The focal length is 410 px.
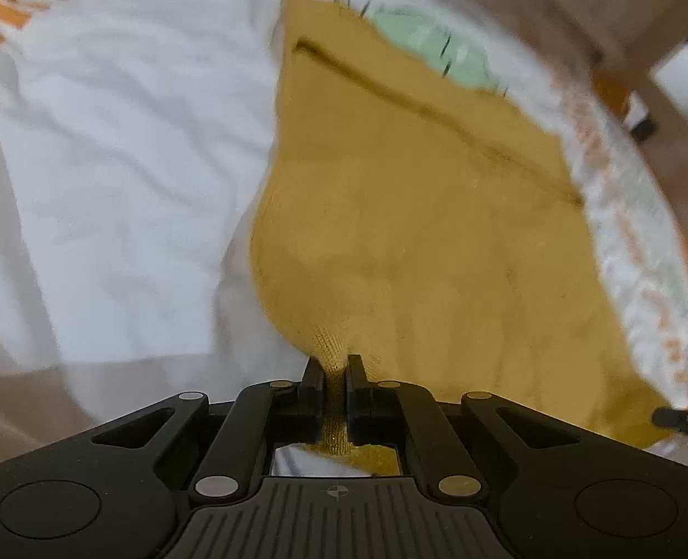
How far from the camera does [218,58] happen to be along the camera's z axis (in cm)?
24.9

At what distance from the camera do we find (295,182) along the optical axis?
223 millimetres

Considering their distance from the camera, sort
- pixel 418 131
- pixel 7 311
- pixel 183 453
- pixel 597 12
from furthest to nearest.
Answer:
pixel 597 12
pixel 418 131
pixel 7 311
pixel 183 453

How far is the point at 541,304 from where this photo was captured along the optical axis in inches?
11.72

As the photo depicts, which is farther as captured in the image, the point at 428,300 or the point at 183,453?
the point at 428,300

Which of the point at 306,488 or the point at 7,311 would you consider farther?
the point at 7,311

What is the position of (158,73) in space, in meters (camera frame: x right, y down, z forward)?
(-0.115, -0.128, 0.214)

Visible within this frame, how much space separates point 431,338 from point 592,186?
51.3 centimetres

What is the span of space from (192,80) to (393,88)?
0.625 feet

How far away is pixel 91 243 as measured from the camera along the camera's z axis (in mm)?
148

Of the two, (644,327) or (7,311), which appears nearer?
(7,311)

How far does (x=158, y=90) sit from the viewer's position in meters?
0.208

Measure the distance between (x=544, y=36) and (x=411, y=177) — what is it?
111.4 cm

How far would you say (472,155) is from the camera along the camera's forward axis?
1.200 feet

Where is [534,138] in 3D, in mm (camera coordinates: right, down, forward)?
(250, -182, 475)

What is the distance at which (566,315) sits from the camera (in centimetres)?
30.9

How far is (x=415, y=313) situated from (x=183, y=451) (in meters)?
0.166

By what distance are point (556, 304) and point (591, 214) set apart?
0.270 meters

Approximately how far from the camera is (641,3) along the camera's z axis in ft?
2.978

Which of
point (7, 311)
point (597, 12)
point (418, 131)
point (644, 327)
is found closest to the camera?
point (7, 311)

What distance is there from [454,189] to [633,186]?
704 millimetres

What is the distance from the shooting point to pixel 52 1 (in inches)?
7.52

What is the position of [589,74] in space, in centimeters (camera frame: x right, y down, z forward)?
(83.7, -68.9, 108.4)
